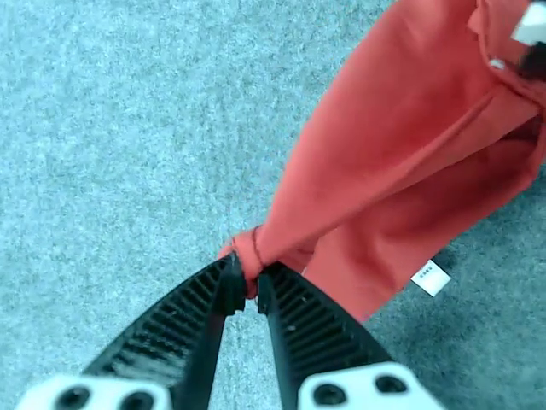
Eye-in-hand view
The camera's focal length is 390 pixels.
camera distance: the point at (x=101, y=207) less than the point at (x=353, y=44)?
Nope.

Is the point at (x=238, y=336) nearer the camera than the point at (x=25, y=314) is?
Yep.

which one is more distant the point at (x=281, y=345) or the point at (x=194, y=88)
point at (x=194, y=88)

